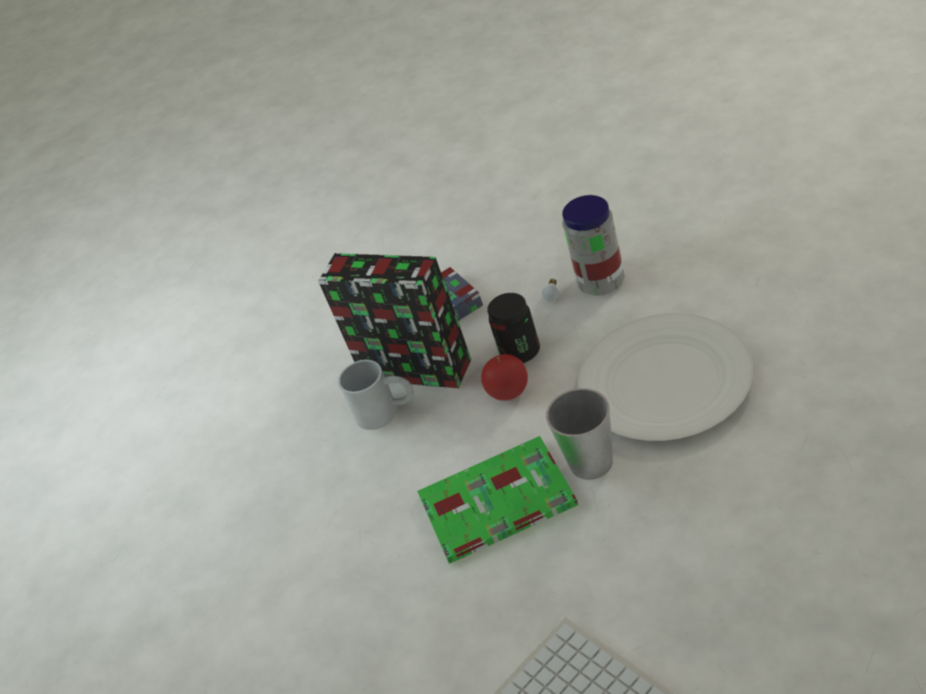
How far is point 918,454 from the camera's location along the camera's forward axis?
141.3 cm

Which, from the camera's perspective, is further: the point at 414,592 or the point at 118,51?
the point at 118,51

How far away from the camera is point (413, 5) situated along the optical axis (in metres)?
2.604

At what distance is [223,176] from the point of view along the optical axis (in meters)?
2.284

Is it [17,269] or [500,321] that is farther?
[17,269]

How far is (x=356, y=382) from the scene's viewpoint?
66.54 inches

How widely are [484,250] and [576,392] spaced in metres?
0.482

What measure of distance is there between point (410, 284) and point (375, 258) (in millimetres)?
88

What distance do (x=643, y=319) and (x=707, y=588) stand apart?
45.9 cm

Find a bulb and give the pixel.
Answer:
(550, 291)

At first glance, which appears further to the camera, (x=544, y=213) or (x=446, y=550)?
(x=544, y=213)

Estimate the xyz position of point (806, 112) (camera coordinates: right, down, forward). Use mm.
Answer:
(585, -400, 1958)

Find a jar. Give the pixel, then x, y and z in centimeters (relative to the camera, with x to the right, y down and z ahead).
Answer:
(593, 244), at (19.0, -15.0, 168.6)

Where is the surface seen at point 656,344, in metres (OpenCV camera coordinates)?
(0.277, -0.004, 1.651)

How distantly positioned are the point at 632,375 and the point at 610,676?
47.4 cm

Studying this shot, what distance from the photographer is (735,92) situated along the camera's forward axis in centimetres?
205.2

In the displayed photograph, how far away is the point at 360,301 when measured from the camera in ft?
5.322

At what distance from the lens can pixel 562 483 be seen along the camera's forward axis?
150.2 centimetres

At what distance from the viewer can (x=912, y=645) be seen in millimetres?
1242
